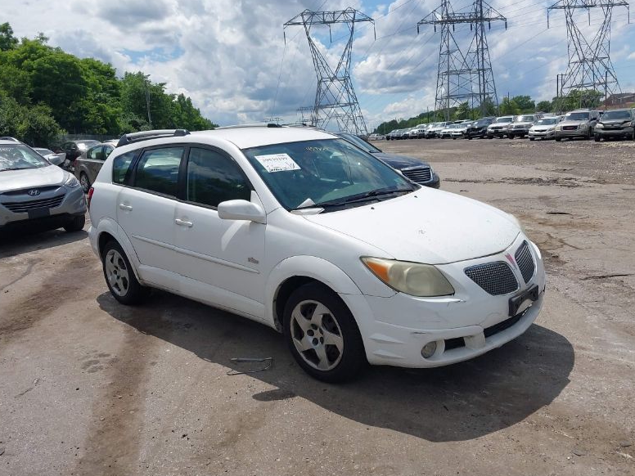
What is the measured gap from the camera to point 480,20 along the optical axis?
63.9 m

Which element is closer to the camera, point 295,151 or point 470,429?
point 470,429

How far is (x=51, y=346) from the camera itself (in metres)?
5.12

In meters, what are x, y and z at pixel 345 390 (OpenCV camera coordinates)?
(0.19, 1.04, 3.86)

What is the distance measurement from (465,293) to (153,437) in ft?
6.93

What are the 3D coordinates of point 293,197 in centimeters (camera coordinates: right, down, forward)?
(-18, -30, 428)

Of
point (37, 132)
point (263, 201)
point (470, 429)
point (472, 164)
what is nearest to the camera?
point (470, 429)

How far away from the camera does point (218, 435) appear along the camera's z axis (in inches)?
136

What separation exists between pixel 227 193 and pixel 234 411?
5.75 ft

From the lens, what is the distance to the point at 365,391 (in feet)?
12.6

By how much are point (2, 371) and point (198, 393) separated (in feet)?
6.09

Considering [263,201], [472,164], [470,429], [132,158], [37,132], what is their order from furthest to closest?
[37,132], [472,164], [132,158], [263,201], [470,429]

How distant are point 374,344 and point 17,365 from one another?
310cm

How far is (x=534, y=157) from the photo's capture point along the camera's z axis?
22231 mm

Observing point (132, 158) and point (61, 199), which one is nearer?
point (132, 158)

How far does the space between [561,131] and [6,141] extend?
3063 cm

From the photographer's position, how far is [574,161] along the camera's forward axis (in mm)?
19335

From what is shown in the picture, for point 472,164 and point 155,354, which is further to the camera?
point 472,164

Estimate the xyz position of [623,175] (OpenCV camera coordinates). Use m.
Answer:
(7.91, -1.62, 14.62)

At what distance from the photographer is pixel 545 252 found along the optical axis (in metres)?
7.02

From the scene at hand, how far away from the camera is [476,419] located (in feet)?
11.2

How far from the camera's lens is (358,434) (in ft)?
11.0

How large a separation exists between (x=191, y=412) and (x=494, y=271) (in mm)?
2195
